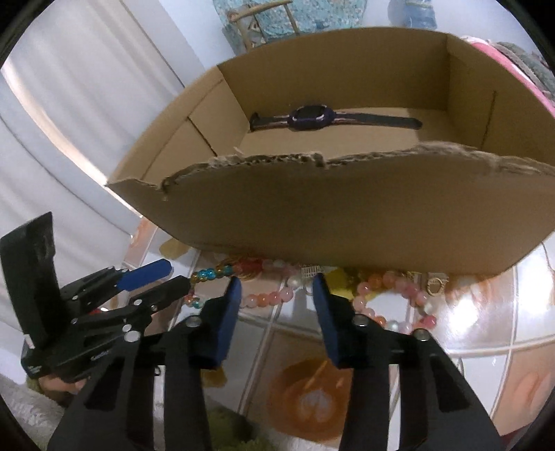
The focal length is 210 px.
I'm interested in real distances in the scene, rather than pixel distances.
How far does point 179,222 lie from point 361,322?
0.124m

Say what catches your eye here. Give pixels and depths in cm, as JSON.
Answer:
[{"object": "dark wristwatch", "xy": [312, 118], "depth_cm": 22.0}, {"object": "open brown cardboard box", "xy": [347, 215], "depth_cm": 8.0}]

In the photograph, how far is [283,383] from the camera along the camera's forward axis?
0.117 m

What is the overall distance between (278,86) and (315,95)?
49 millimetres

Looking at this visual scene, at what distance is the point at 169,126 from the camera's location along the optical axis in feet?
0.547

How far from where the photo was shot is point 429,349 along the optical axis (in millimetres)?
56

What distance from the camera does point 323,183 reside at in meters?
0.066

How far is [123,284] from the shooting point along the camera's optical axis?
0.525 feet

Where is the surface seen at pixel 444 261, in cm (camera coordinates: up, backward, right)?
(-1.9, -9.6, 10.0)

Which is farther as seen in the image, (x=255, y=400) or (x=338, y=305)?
(x=255, y=400)

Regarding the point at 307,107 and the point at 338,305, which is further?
the point at 307,107

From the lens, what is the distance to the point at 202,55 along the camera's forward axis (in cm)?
107.5

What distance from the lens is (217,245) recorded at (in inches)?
6.50

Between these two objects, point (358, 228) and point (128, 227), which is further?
point (128, 227)

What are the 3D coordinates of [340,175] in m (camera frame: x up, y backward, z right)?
(0.016, -0.061, 0.019)

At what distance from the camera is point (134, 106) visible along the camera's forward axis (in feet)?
3.115

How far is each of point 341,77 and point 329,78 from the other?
1.5 cm

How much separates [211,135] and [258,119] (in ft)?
0.280
